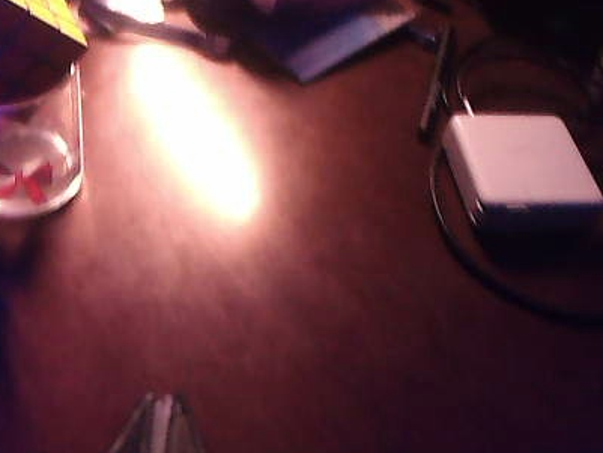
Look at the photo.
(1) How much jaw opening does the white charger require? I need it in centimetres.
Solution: 8.2 cm
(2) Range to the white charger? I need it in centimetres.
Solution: 42.9 cm
